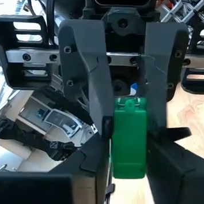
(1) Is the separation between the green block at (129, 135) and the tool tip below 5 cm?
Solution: Yes.
